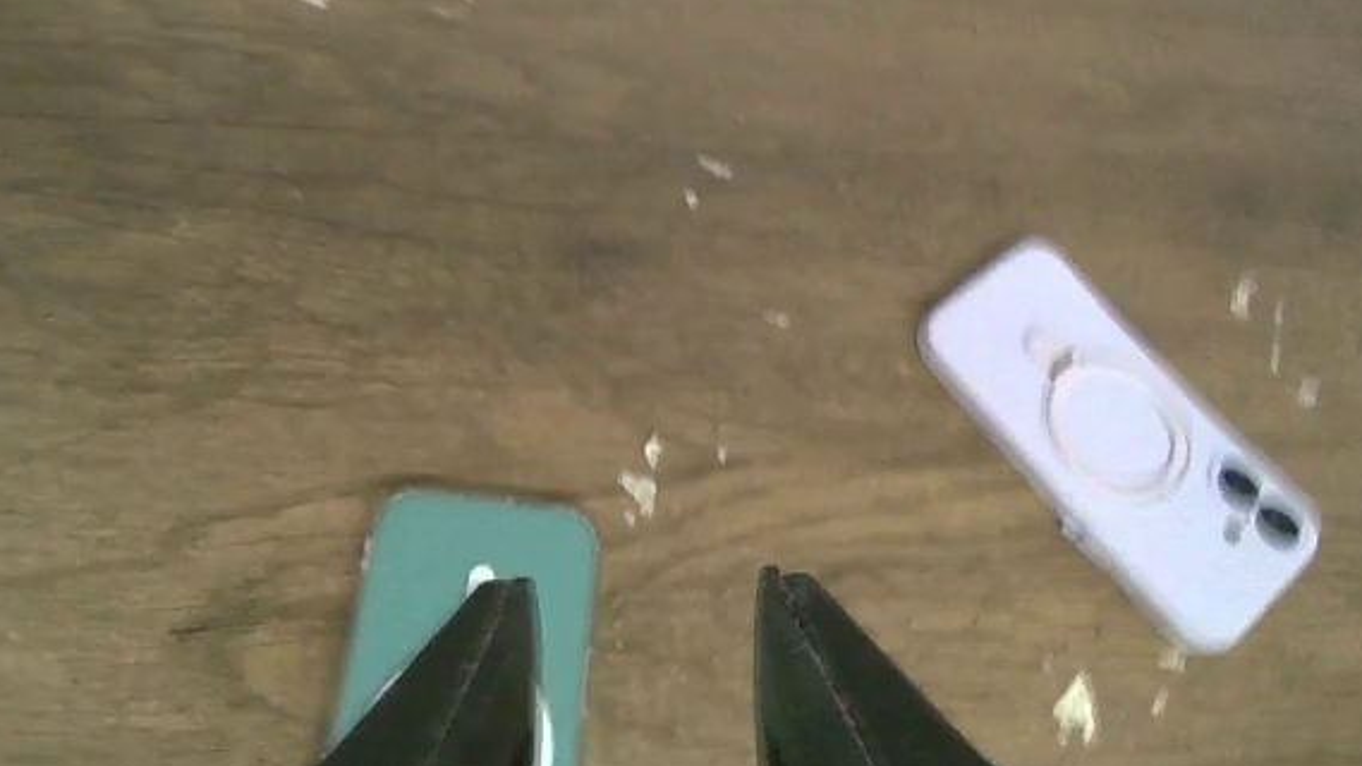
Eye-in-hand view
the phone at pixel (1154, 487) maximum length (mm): 153
